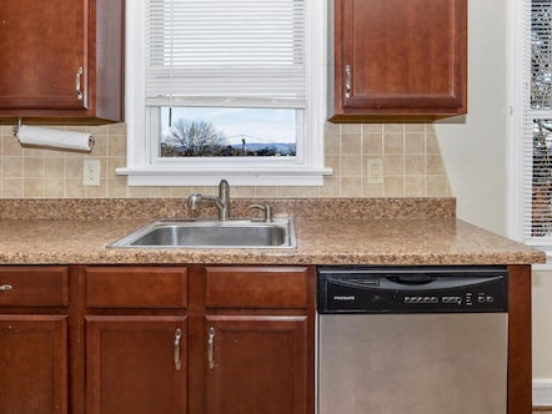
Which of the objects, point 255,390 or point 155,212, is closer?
point 255,390

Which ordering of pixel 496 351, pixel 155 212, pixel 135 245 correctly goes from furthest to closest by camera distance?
pixel 155 212
pixel 135 245
pixel 496 351

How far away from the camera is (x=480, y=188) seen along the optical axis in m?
2.23

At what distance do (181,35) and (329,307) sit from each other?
1472mm

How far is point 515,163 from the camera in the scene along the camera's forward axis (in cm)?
220

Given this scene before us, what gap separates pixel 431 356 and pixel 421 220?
0.84 metres

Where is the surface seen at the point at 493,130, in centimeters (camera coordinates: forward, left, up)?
(220, -105, 37)

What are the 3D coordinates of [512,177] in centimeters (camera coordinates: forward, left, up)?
(221, -114, 14)

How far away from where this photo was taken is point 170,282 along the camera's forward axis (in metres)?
1.47

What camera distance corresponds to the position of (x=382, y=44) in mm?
1771

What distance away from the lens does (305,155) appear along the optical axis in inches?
88.5

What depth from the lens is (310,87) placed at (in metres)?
2.17

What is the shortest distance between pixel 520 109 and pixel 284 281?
151 centimetres

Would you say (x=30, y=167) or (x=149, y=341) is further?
(x=30, y=167)

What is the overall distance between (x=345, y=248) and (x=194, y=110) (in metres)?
1.15

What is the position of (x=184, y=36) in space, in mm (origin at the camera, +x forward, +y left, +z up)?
(2162, 439, 816)

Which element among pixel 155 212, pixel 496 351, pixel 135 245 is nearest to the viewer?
pixel 496 351

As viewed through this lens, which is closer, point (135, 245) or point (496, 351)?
point (496, 351)

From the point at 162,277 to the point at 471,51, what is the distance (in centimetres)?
176

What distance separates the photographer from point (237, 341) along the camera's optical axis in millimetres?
1486

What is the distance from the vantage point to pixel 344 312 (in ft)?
4.73

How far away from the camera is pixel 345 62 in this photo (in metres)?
1.79

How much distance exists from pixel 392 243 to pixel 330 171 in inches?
25.8
